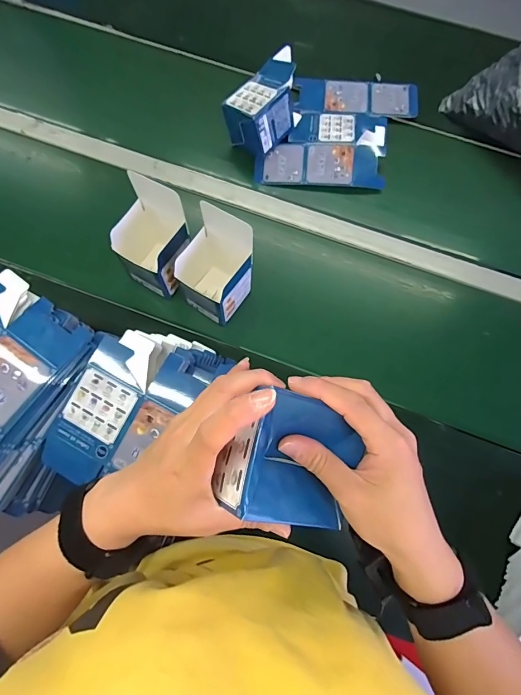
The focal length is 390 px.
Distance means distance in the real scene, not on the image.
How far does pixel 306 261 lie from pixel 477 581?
54.8 centimetres

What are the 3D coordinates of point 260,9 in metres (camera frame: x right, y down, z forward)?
(0.001, -0.680, 0.783)

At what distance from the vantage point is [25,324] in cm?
46.0

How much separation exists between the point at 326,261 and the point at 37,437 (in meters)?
0.511

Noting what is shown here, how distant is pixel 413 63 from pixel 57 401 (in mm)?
981

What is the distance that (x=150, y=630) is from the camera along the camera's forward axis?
0.206 metres

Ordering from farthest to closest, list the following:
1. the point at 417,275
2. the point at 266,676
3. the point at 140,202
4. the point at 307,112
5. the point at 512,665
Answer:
1. the point at 307,112
2. the point at 417,275
3. the point at 140,202
4. the point at 512,665
5. the point at 266,676

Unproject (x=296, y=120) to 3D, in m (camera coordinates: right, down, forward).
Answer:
(0.067, -0.423, 0.723)

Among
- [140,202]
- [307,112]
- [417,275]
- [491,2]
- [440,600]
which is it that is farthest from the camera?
[491,2]

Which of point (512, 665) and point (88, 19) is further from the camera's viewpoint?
point (88, 19)

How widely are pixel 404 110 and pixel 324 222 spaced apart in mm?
277

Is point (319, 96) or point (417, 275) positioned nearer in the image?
point (417, 275)

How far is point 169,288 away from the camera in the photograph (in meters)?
0.628

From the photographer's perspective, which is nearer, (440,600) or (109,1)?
(440,600)

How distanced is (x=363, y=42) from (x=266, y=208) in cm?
49.6

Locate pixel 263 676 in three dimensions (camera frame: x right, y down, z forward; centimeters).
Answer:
(0.2, 16.9, 20.0)

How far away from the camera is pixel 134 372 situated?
453mm

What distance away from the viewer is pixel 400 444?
9.47 inches

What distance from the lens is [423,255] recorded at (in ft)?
2.192

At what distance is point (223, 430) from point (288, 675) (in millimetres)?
130

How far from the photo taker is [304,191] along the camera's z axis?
70.8cm

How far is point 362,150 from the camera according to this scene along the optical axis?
692mm

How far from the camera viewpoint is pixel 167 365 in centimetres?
45.4
